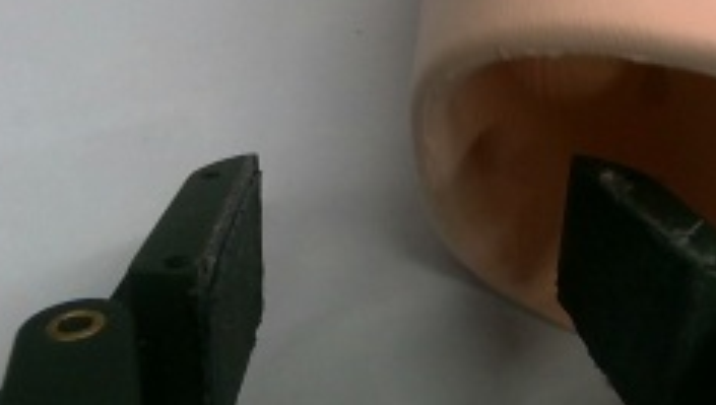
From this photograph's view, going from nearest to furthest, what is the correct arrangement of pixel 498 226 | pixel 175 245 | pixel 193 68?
pixel 175 245
pixel 498 226
pixel 193 68

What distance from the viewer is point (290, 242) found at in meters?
0.131

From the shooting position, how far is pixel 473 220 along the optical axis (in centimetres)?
11.9

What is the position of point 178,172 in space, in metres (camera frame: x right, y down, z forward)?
(-0.037, -0.006, 0.134)

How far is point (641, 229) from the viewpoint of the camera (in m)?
0.079

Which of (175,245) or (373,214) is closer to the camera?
(175,245)

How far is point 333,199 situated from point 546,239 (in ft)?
0.142

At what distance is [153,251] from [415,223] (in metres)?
0.075

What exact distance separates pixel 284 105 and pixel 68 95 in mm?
46

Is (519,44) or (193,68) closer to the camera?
(519,44)

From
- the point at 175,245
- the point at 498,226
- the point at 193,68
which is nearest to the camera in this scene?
the point at 175,245

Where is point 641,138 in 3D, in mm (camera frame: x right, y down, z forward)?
(60, -14, 139)

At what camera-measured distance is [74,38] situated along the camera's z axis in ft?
0.488

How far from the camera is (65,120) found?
136 millimetres

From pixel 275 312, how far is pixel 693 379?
71 mm

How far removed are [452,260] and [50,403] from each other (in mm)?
92

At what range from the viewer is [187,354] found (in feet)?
0.230

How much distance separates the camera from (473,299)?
0.132m

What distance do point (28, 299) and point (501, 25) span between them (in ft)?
0.296

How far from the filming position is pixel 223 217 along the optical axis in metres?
0.081

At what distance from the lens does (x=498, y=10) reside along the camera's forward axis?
0.258 ft

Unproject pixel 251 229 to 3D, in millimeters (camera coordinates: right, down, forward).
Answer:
(-15, 4, 91)
